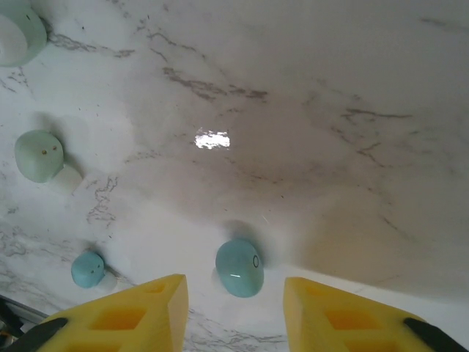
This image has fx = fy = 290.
The side of the image the teal earbud near (239, 266) must move toward to reach the marble worktop near (330, 110) is the right.
the on-screen vertical direction for getting the pale mint bud near (39, 155) to the teal earbud near (239, 266) is down
Which way the teal earbud near (239, 266) moves to reach the pale mint bud near (39, 155), left or right in the image: left.
the depth move for the marble worktop near (330, 110) to reach the pale mint bud near (39, 155), relative to the camera, is farther
In image terms, the vertical direction the marble worktop near (330, 110) must move to reach the teal earbud near (239, 266) is down.
